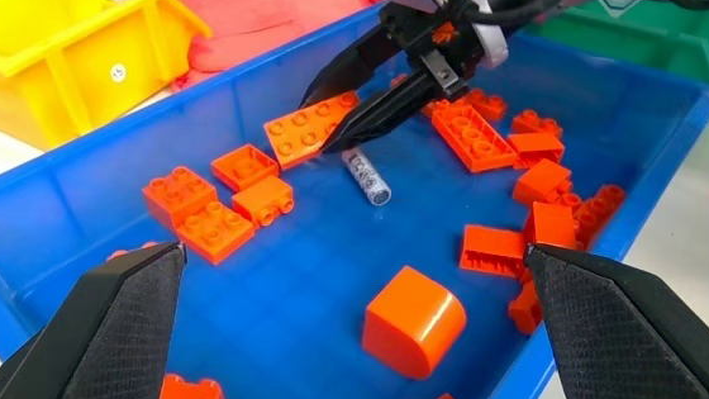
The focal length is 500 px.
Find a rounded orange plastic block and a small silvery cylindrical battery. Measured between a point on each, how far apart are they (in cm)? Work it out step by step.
Rounded orange plastic block: at (415, 317), depth ≈ 20.1 cm
Small silvery cylindrical battery: at (358, 165), depth ≈ 30.4 cm
Offset across the image ≈ 7.4 cm
Depth offset = 30.4 - 20.1 = 10.3 cm
Distance = √(offset across the image² + depth offset²) = √(7.4² + 10.3²) = 12.7 cm
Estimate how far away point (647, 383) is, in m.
0.065
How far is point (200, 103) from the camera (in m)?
0.289
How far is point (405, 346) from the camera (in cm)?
20.2
